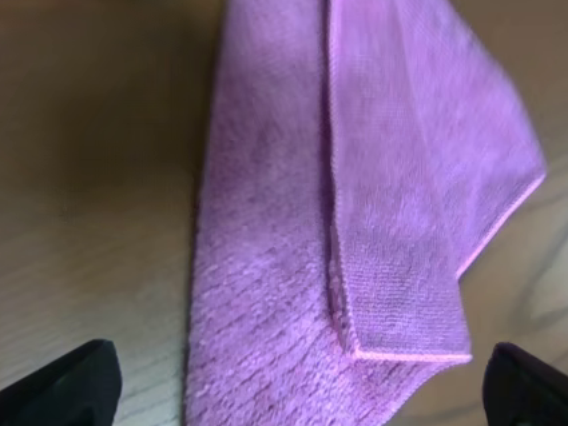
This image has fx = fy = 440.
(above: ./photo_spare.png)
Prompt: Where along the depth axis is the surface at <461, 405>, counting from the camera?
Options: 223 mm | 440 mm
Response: 223 mm

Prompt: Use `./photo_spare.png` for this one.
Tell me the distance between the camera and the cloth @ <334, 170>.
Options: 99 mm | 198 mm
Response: 198 mm

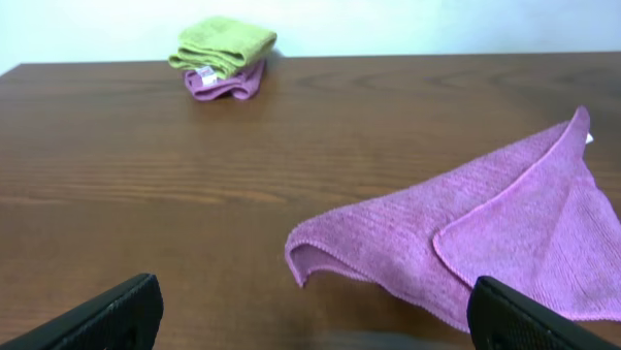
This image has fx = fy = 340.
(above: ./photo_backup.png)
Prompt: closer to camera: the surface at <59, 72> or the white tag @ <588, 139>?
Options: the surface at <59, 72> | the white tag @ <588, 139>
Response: the white tag @ <588, 139>

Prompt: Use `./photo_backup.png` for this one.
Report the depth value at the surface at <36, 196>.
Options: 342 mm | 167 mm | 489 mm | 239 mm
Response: 342 mm

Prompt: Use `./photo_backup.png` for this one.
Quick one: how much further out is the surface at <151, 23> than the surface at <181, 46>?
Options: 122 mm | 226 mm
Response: 122 mm

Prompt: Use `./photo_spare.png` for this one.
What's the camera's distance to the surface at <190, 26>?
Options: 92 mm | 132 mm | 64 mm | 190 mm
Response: 190 mm

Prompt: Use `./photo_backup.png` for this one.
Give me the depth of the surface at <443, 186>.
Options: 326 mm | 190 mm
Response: 326 mm

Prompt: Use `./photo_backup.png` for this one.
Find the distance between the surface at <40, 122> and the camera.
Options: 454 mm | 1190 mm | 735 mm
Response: 454 mm

